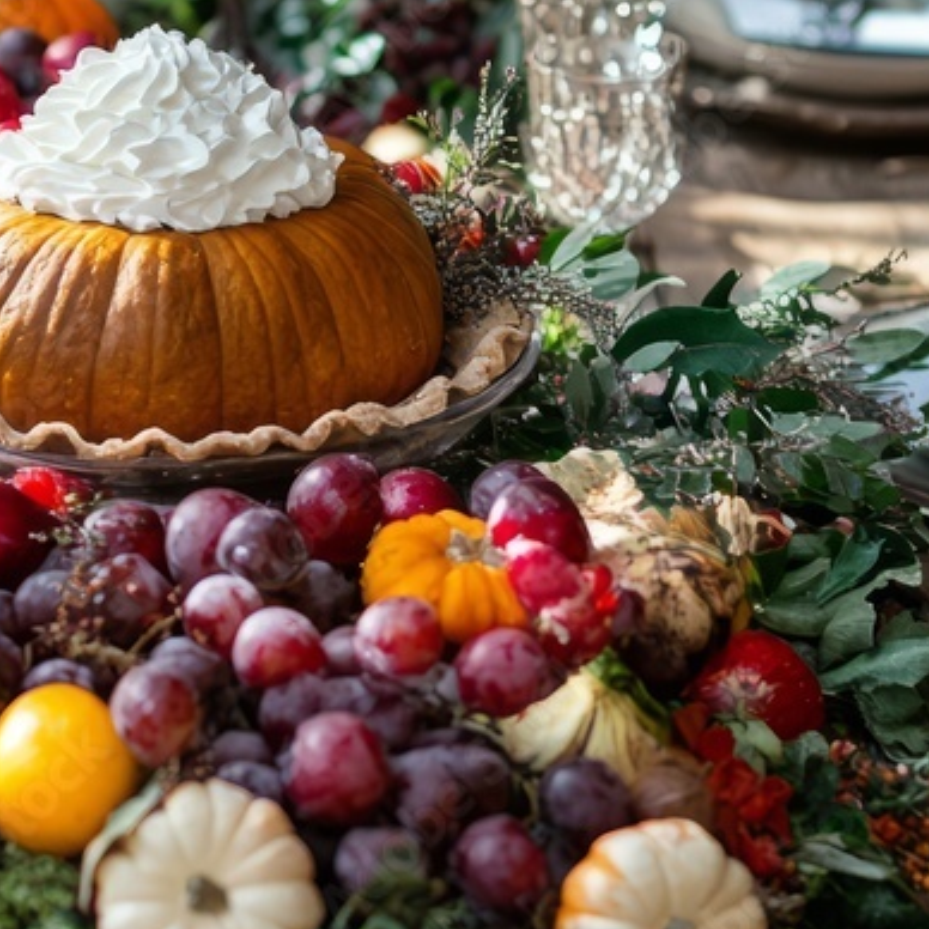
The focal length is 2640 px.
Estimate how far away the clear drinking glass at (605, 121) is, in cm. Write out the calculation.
Edges: (611, 60), (611, 234)
Physical size ≈ 10.4 cm
Apparent size = 234 - 60 = 174 px
Depth = focal length * physical size / apparent size = 2640 * 10.4 / 174 = 157.8 cm
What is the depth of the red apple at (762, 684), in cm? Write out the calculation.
Edges: (700, 670), (824, 720)
Physical size ≈ 5.3 cm
Apparent size = sqrt((824 - 700)^2 + (720 - 670)^2) = 134 px
Depth = focal length * physical size / apparent size = 2640 * 5.3 / 134 = 104.4 cm
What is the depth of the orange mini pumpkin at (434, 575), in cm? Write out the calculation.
Edges: (364, 599), (520, 599)
Physical size ≈ 6.1 cm
Apparent size = 520 - 364 = 156 px
Depth = focal length * physical size / apparent size = 2640 * 6.1 / 156 = 103.2 cm
